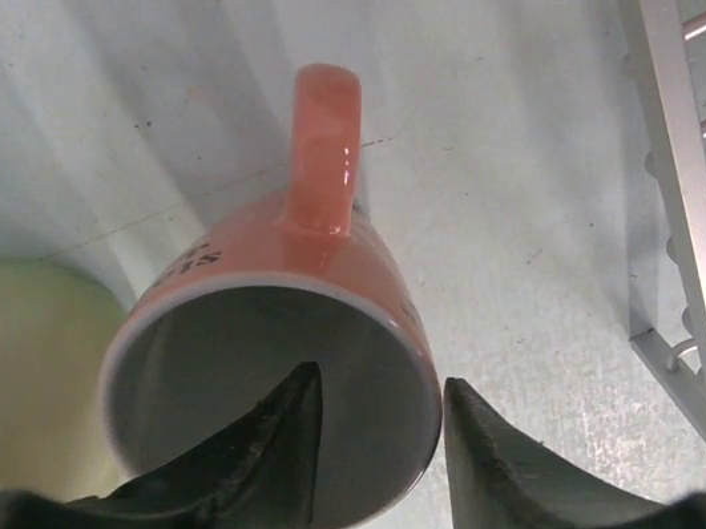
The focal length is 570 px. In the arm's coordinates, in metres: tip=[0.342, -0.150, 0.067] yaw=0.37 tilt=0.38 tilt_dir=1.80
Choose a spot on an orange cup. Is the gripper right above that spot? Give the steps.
Orange cup: pixel (318, 313)
Going straight down, the gripper lands at: (379, 383)
Offset right in the image ≈ -0.018 m
Offset up in the image ≈ -0.003 m
Image right, in the arm's axes = (cos(yaw), sin(yaw)) = (cos(0.37), sin(0.37)) = (0.932, 0.362)
Image up, in the arm's axes = (-sin(yaw), cos(yaw)) = (-0.362, 0.932)
Move = offset right × image right + offset up × image up = -0.018 × (0.932, 0.362) + (-0.003) × (-0.362, 0.932) = (-0.016, -0.009) m
New position = tip + move = (0.342, -0.150) + (-0.016, -0.009) = (0.326, -0.159) m
Distance to move = √((-0.016)² + (-0.009)²) = 0.018 m
Lined up (within 0.02 m)? 0.018 < 0.02, so yes
